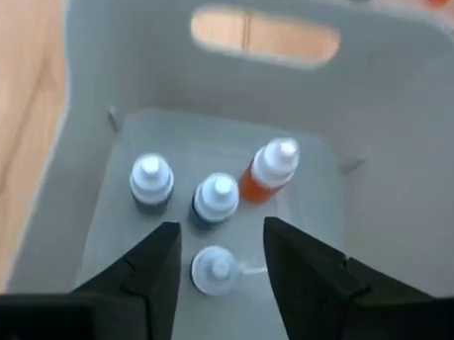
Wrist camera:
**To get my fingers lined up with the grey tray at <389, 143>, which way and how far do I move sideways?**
7.3 cm right.

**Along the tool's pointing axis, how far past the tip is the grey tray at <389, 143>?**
3.5 cm.

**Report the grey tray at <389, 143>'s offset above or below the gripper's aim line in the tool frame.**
Should be 2.2 cm up.

